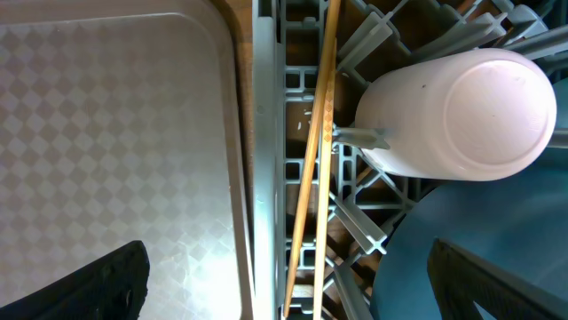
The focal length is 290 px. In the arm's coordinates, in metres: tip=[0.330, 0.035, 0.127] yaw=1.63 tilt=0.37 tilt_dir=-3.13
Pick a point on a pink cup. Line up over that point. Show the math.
Pink cup: pixel (461, 112)
Spot straight below the gripper: (279, 229)
Gap right in the image: about 0.075 m
Gap up in the image: about 0.054 m
Image right, in the arm's axes = (cos(yaw), sin(yaw)) = (cos(1.63), sin(1.63)) = (-0.059, 0.998)
Image up, in the arm's axes = (-sin(yaw), cos(yaw)) = (-0.998, -0.059)
Move = gap right * image right + gap up * image up = 0.075 * (-0.059, 0.998) + 0.054 * (-0.998, -0.059) = (-0.058, 0.072) m
Goal = tip + move = (0.330, 0.035) + (-0.058, 0.072) = (0.272, 0.107) m
Length of the move = sqrt((-0.058)^2 + 0.072^2) = 0.092 m
Lined up to begin with (within 0.02 m)? 0.092 >= 0.02, so no
